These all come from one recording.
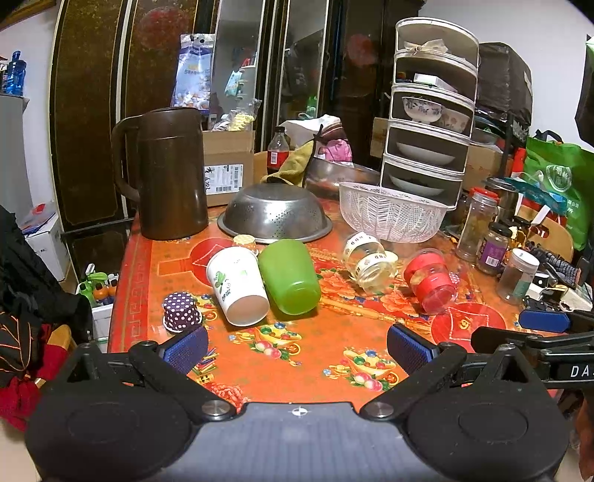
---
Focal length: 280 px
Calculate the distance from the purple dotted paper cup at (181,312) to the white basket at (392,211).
The actual distance between the purple dotted paper cup at (181,312) and the white basket at (392,211) is close to 37.9 centimetres.
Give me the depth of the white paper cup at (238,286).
The range from the camera to the white paper cup at (238,286) is 30.6 centimetres.
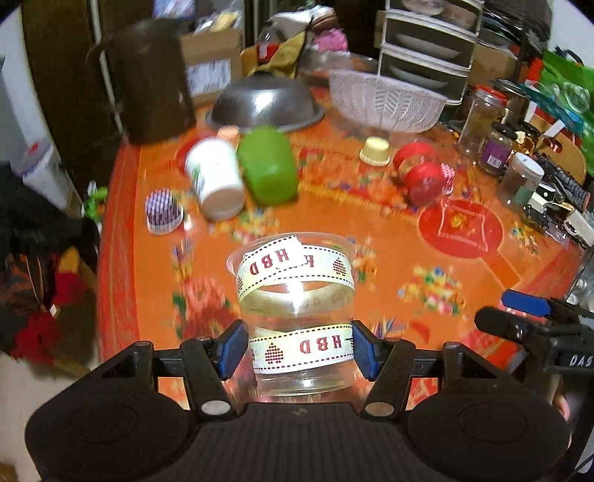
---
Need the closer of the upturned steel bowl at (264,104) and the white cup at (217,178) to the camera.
Comparing the upturned steel bowl at (264,104) with the white cup at (217,178), the nearer to the camera is the white cup.
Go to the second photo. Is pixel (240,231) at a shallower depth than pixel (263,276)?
nope
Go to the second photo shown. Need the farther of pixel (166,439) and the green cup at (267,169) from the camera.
Between the green cup at (267,169) and pixel (166,439), the one that lies farther from the camera is the green cup at (267,169).
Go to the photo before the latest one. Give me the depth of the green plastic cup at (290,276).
The camera depth at the green plastic cup at (290,276) is 33.4 centimetres.
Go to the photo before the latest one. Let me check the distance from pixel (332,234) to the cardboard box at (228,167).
The segment joining pixel (332,234) and the cardboard box at (228,167) has a length of 31.7 centimetres.
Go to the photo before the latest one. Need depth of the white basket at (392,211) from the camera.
From the lens, the white basket at (392,211) is about 46.8 centimetres away.
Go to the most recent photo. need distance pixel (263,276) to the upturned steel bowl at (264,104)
Going straight from pixel (263,276) to the upturned steel bowl at (264,104) covers 44.9 centimetres.
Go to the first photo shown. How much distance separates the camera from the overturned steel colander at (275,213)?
The estimated depth of the overturned steel colander at (275,213) from the camera is 53.8 centimetres.
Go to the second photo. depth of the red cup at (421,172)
Judging by eye, the red cup at (421,172) is 31.9 centimetres from the camera.
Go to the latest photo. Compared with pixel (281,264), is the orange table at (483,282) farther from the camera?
yep
